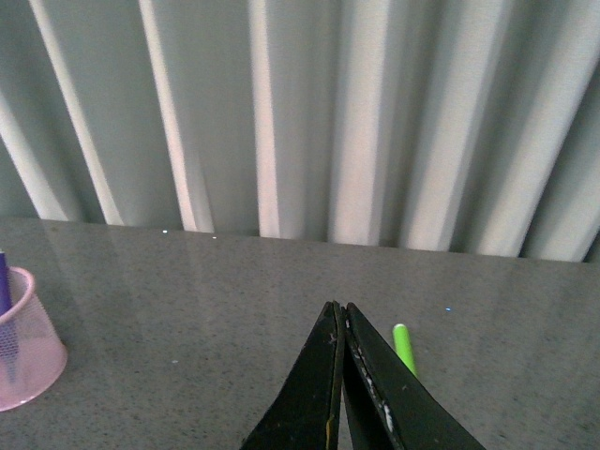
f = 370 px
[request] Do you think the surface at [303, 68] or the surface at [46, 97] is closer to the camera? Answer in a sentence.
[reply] Between the surface at [303, 68] and the surface at [46, 97], the lens is nearest to the surface at [303, 68].
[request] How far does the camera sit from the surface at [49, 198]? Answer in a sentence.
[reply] Measured from the camera, the surface at [49, 198] is 59.4 cm away.
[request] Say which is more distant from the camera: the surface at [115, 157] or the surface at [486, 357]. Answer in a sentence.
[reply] Comparing how far the surface at [115, 157] and the surface at [486, 357] are from the camera, the farther is the surface at [115, 157].
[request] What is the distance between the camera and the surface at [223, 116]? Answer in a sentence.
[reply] The camera is separated from the surface at [223, 116] by 51.3 cm.
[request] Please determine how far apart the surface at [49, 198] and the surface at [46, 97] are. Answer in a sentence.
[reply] Measured point to point, the surface at [49, 198] and the surface at [46, 97] are 15.8 cm apart.
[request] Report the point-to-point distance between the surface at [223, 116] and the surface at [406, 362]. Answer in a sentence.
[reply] Between the surface at [223, 116] and the surface at [406, 362], the distance is 38.4 cm.
